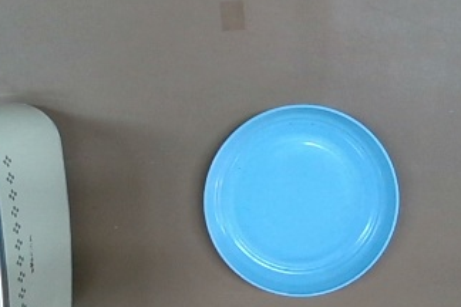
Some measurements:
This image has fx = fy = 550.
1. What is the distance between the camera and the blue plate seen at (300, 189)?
Somewhere near 575 millimetres.
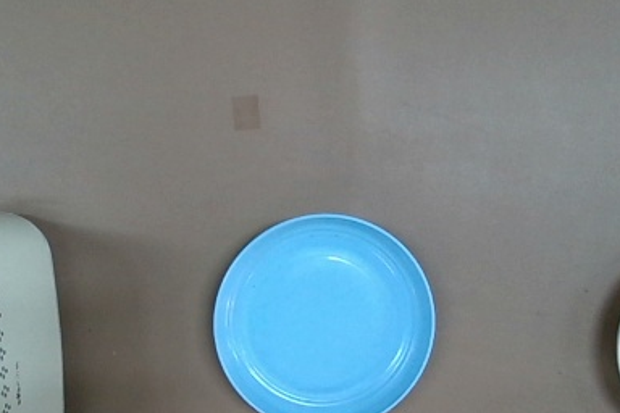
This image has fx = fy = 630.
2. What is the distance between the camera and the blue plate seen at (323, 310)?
Somewhere near 574 millimetres.
